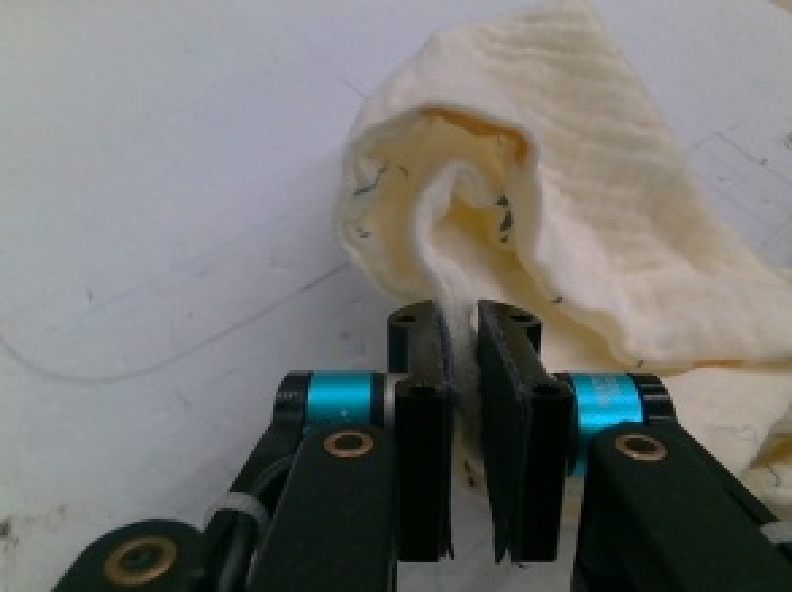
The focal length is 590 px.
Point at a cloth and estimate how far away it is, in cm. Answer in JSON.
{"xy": [520, 201], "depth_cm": 12.9}
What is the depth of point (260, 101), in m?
0.210
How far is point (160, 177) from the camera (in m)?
0.179
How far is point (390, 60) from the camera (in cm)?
24.5
